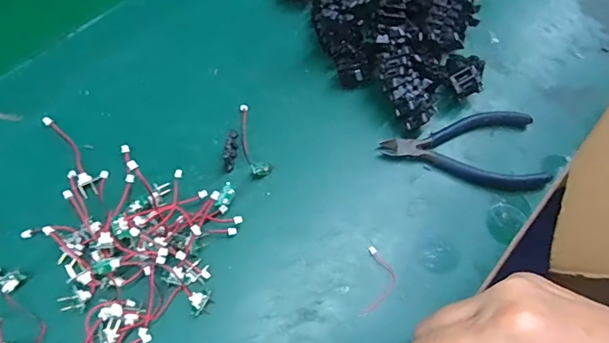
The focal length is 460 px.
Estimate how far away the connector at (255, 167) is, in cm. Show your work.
Edge pixels: (239, 106), (266, 176)
True size parallel to the image plane: about 5.3 cm
Apparent size = sqrt((266 - 239)^2 + (176 - 106)^2) = 75 px
Distance = focal length * true size / apparent size = 460 * 5.3 / 75 = 32.5 cm
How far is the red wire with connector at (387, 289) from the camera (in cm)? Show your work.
Edge pixels: (372, 245), (365, 315)
True size parallel to the image plane: about 4.4 cm
Apparent size = sqrt((372 - 365)^2 + (315 - 245)^2) = 70 px
Distance = focal length * true size / apparent size = 460 * 4.4 / 70 = 28.9 cm
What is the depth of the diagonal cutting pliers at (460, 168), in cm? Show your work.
Edge pixels: (377, 148), (552, 178)
True size parallel to the image plane: about 12.9 cm
Apparent size = sqrt((552 - 377)^2 + (178 - 148)^2) = 178 px
Distance = focal length * true size / apparent size = 460 * 12.9 / 178 = 33.3 cm
